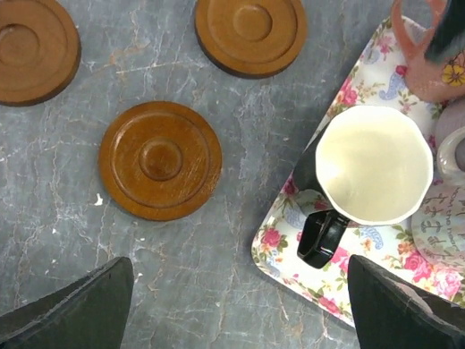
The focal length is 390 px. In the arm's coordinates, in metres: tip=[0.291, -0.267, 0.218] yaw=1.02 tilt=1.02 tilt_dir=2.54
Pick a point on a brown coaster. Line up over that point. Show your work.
Brown coaster: at (14, 49)
Where the gripper would land: (219, 267)
Gap right in the image ≈ -0.186 m
Gap up in the image ≈ 0.193 m
Image right, in the arm's axes = (cos(yaw), sin(yaw)) = (cos(1.02), sin(1.02)) = (0.523, 0.852)
Image up, in the arm's axes = (-sin(yaw), cos(yaw)) = (-0.852, 0.523)
Move = gap right × image right + gap up × image up = -0.186 × (0.523, 0.852) + 0.193 × (-0.852, 0.523) = (-0.262, -0.058) m
Goal = tip + move = (0.291, -0.267) + (-0.262, -0.058) = (0.029, -0.325) m
Distance to move = √((-0.262)² + (-0.058)²) = 0.268 m
Lined up before moving (within 0.02 m)? 0.268 ≥ 0.02, so no
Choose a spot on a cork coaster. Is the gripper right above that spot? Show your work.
Cork coaster: at (159, 147)
Where the gripper would land: (219, 267)
Gap right in the image ≈ -0.055 m
Gap up in the image ≈ 0.108 m
Image right, in the arm's axes = (cos(yaw), sin(yaw)) = (cos(1.02), sin(1.02)) = (0.523, 0.852)
Image up, in the arm's axes = (-sin(yaw), cos(yaw)) = (-0.852, 0.523)
Move = gap right × image right + gap up × image up = -0.055 × (0.523, 0.852) + 0.108 × (-0.852, 0.523) = (-0.121, 0.010) m
Goal = tip + move = (0.291, -0.267) + (-0.121, 0.010) = (0.170, -0.257) m
Distance to move = √((-0.121)² + 0.010²) = 0.121 m
Lined up (within 0.02 m)? 0.121 ≥ 0.02, so no
